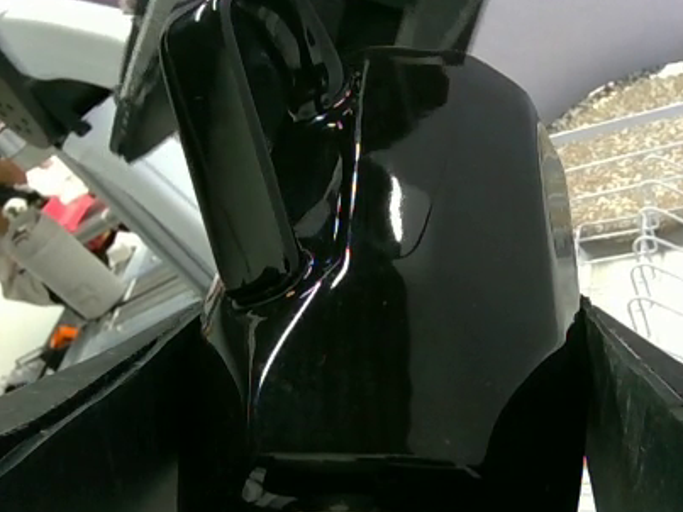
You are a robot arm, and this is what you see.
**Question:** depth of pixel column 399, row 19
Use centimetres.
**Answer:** 21.1 cm

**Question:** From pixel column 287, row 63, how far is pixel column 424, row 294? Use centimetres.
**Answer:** 5.4 cm

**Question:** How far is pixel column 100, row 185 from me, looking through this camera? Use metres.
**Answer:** 0.796 m

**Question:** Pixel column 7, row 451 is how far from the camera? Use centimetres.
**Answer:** 7.9 cm

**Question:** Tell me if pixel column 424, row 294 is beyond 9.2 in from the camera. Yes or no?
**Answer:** No

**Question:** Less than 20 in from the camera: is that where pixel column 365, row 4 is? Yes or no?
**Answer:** Yes

